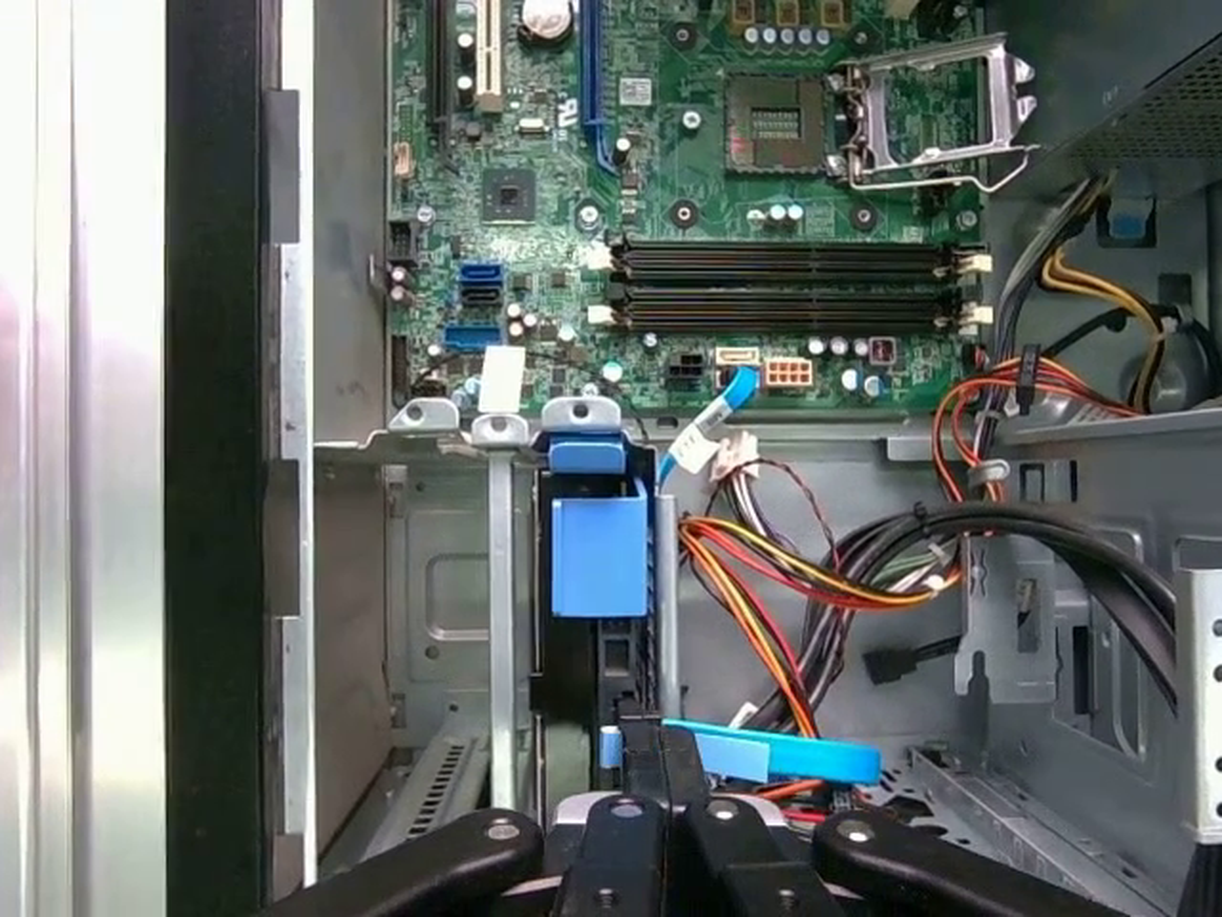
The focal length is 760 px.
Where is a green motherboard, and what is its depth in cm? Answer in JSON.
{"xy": [613, 182], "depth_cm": 31.0}
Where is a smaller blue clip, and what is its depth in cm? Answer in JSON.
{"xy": [732, 753], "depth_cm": 16.0}
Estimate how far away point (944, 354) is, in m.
0.315
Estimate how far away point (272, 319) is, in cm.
15.3
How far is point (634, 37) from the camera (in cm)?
31.2
